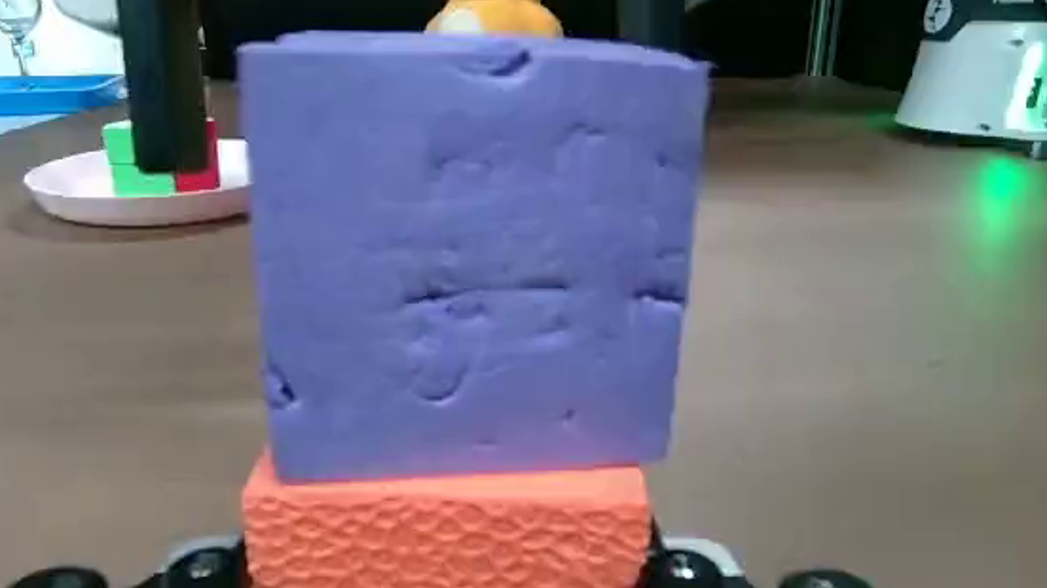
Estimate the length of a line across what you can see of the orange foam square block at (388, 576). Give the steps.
Real span ≈ 5.6 cm
Edge pixels: (249, 576), (640, 576)
Span in pixels = 640 - 249 = 391 px
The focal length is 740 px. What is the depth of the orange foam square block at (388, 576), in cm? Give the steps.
Distance from the camera = focal length * real span / span in pixels = 740 * 5.6 / 391 = 10.6 cm
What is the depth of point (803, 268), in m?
0.377
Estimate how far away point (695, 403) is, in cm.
24.8
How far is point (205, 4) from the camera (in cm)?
125.7
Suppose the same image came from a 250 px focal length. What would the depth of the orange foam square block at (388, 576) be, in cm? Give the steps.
Distance from the camera = focal length * real span / span in pixels = 250 * 5.6 / 391 = 3.6 cm
